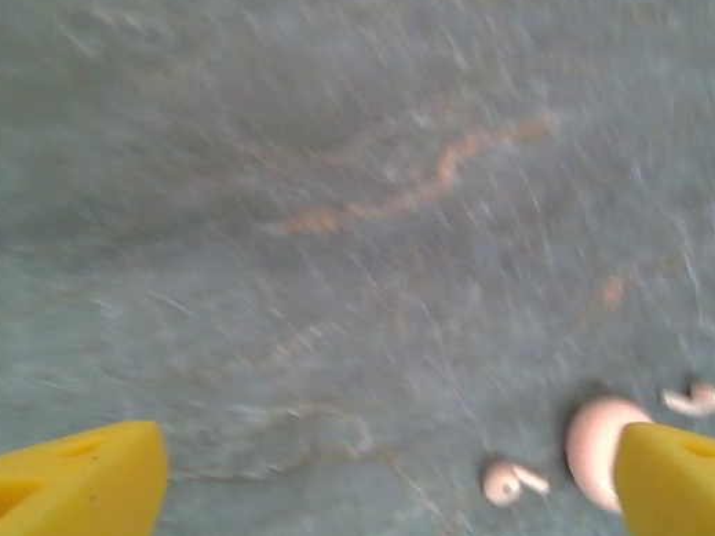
The range from the camera to the pink case seen at <597, 444> is 244 millimetres.
The distance from the pink case seen at <597, 444> to point <634, 331> is 75 millimetres.
Along the camera's viewing axis, point <4, 98> is 227 millimetres out.
